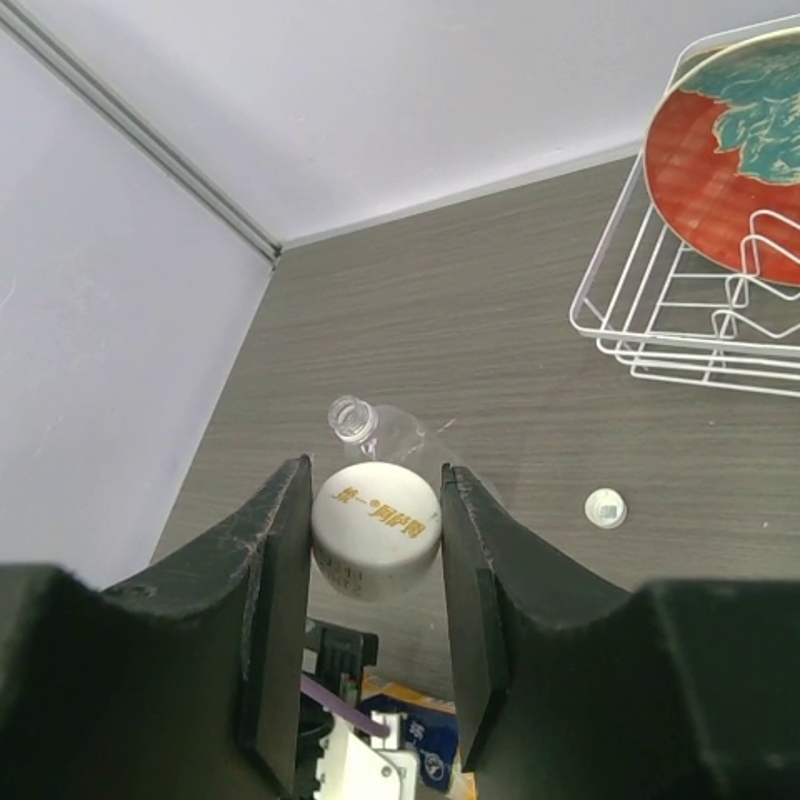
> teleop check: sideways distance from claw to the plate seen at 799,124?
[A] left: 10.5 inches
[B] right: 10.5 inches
B
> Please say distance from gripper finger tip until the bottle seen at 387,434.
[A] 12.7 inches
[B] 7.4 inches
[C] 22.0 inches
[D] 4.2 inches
A
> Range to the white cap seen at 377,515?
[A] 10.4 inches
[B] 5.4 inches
B
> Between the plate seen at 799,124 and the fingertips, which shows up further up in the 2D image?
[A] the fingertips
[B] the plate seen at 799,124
B
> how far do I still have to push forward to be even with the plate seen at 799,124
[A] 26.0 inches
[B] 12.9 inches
B
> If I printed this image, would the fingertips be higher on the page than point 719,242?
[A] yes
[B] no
B
